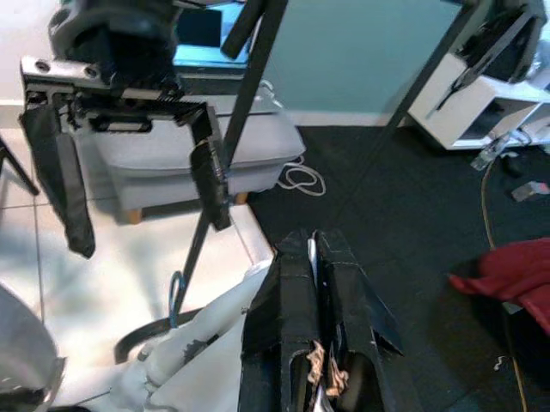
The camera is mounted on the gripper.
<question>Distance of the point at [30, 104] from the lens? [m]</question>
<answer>0.164 m</answer>
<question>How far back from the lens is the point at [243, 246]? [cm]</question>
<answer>110.2 cm</answer>
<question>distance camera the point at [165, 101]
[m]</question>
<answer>0.198 m</answer>
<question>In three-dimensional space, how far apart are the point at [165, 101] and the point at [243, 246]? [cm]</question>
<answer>92.7 cm</answer>
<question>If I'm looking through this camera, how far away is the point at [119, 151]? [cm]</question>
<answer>78.6 cm</answer>
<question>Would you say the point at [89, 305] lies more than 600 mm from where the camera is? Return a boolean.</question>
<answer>true</answer>
